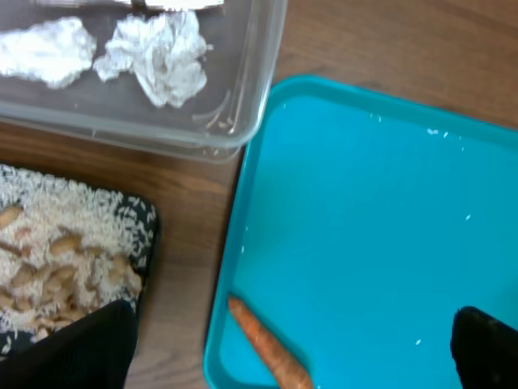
Q: If the carrot tows the foil wrapper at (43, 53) behind it, which way is the pair heading in the image, left or right?
A: right
Q: Is the x-value of the foil wrapper larger than that of the carrot in the image?
A: no
